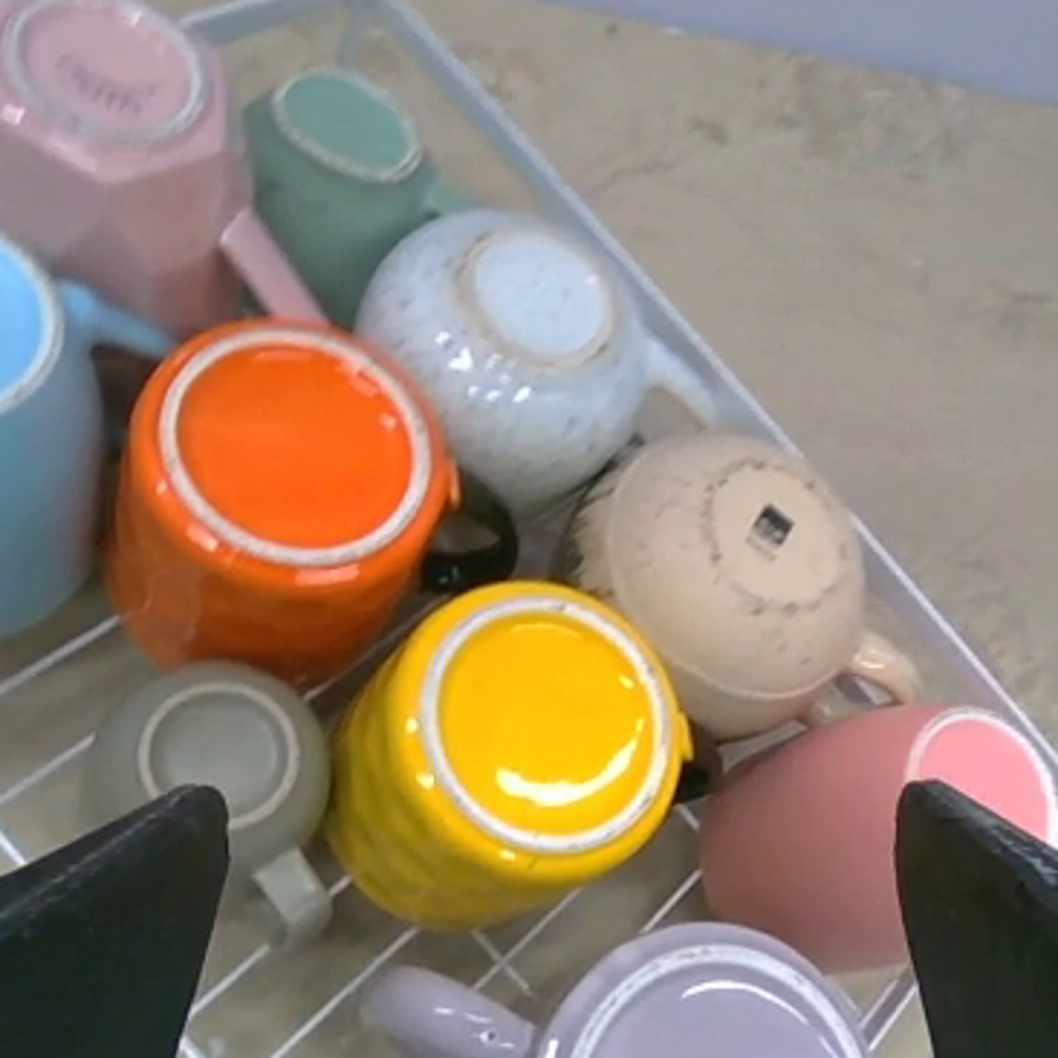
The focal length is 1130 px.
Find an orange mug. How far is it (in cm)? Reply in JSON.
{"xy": [290, 481], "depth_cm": 28.9}
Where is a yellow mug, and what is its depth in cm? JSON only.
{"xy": [507, 755], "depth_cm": 28.7}
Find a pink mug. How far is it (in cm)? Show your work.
Location: (91, 140)
Edge pixels: (87, 285), (213, 50)
Size in pixels = sqrt((213 - 87)**2 + (285 - 50)**2) = 267 px
Actual size ~ 7.0 cm
Depth = focal length * actual size / size in pixels = 1130 * 7.0 / 267 = 29.6 cm
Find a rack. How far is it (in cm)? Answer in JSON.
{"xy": [1, 718], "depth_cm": 35.8}
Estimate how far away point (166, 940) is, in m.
0.127
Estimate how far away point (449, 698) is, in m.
0.286
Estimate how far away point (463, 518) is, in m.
0.346
